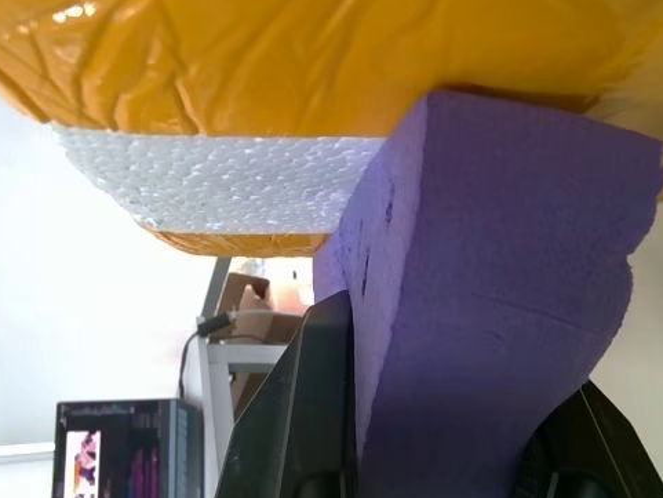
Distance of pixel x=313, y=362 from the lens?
7.0 cm
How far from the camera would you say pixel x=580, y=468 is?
5.9 cm
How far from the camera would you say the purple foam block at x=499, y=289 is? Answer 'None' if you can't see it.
5.6 cm
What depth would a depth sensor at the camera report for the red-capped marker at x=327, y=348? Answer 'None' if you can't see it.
None
